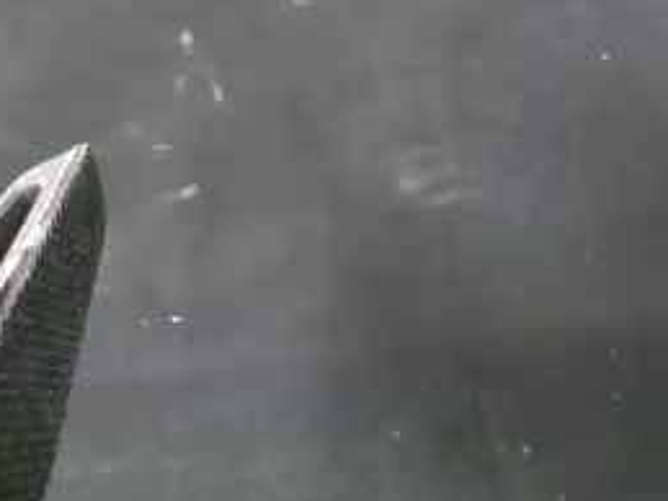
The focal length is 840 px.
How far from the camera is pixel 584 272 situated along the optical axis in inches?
8.90

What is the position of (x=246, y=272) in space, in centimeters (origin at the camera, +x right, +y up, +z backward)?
(-2.5, -0.6, -24.4)

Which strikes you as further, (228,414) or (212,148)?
(212,148)

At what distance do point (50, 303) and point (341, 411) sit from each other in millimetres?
133

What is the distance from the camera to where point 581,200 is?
0.234m

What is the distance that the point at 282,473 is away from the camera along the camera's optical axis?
22.0 cm

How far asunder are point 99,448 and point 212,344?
0.041 meters

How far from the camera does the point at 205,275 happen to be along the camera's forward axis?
24.6 centimetres

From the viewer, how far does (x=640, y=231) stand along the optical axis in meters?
0.227

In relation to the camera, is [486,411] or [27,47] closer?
[486,411]

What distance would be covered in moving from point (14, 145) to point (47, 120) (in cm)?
1.4

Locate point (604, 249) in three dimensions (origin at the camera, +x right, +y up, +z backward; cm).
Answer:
(7.4, 0.1, -22.7)

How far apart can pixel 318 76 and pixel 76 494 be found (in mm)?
143

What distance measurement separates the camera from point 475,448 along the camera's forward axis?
0.700 feet

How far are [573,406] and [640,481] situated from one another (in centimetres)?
2.3

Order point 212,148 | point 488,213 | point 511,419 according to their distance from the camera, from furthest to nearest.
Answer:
1. point 212,148
2. point 488,213
3. point 511,419

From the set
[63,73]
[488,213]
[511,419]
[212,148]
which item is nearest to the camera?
[511,419]

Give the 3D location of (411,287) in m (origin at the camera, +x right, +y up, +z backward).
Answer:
(0.022, -0.010, -0.233)

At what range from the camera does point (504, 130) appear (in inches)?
9.73

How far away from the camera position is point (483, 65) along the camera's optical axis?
0.258 m

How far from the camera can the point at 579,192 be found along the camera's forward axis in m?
0.235

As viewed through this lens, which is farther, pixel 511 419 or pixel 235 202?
pixel 235 202
